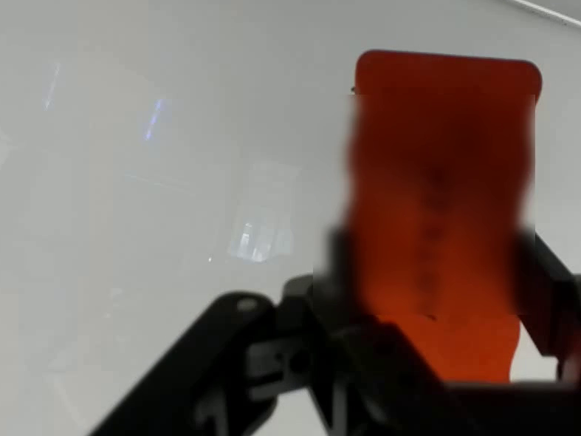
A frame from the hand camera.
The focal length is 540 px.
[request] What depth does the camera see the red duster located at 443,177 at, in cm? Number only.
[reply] 15.4
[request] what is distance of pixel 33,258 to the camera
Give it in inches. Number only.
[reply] 13.3
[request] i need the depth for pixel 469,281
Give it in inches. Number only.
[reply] 6.1
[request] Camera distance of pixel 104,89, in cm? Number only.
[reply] 30.2
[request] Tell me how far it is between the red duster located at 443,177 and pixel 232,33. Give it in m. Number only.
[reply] 0.177
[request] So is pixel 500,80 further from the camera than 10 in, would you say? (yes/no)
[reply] No
